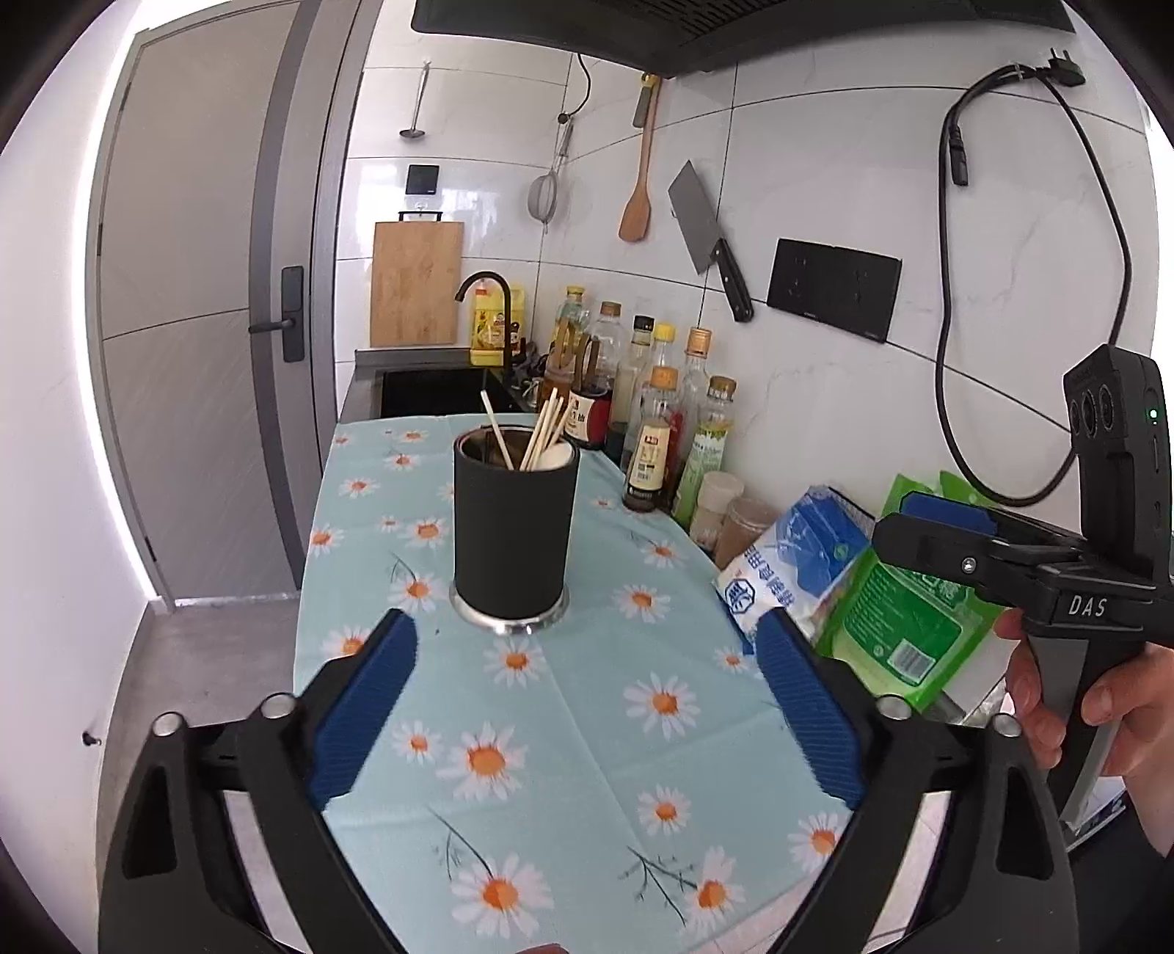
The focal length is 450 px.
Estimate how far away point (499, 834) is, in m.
0.23
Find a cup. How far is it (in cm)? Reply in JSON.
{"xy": [511, 518], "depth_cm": 35.2}
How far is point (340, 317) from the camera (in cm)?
107.6
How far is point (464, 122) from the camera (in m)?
0.92
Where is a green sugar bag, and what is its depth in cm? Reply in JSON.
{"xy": [902, 627], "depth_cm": 32.0}
